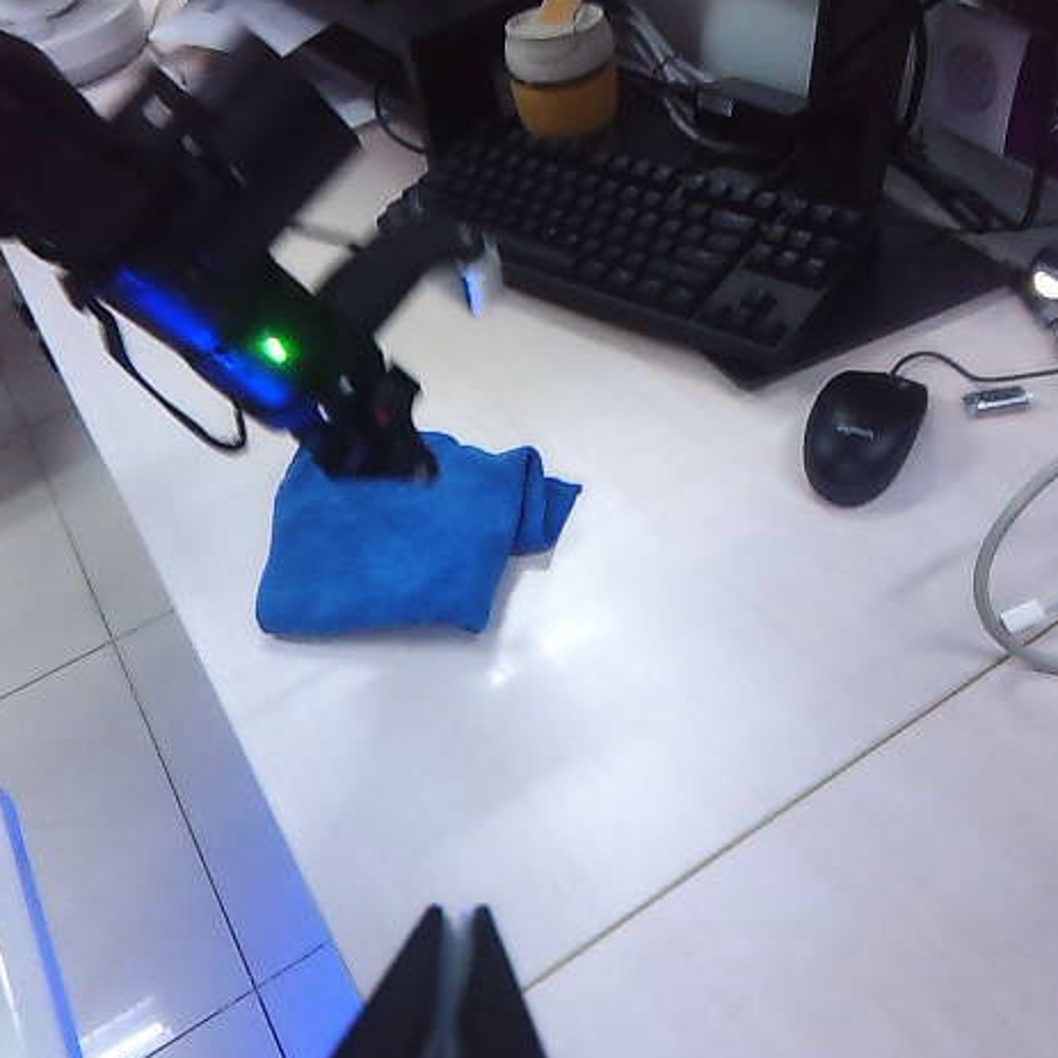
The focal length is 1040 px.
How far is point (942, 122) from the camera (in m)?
0.711
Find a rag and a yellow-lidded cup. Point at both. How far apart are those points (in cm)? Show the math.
Rag: at (410, 540), depth ≈ 59.1 cm
Yellow-lidded cup: at (563, 65), depth ≈ 80.8 cm
Offset across the image ≈ 37.4 cm
Depth offset = 80.8 − 59.1 = 21.7 cm
Distance = √(offset across the image² + depth offset²) = √(37.4² + 21.7²) = 43.2 cm
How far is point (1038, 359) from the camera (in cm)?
66.6
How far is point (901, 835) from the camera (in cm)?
46.6
